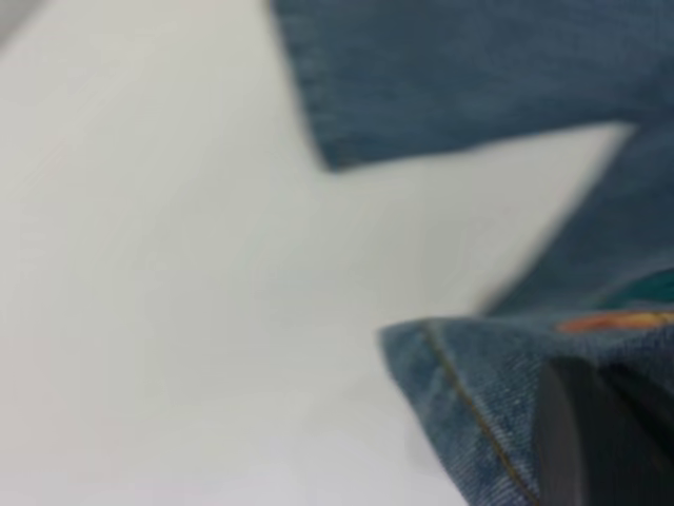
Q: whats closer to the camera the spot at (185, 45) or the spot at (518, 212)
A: The spot at (518, 212)
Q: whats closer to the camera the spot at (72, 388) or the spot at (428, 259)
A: The spot at (428, 259)
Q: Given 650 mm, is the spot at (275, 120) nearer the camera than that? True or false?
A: True
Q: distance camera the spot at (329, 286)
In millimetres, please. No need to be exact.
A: 320 mm
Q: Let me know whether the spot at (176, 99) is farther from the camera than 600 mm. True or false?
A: False
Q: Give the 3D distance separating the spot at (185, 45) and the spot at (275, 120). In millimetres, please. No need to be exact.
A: 69 mm
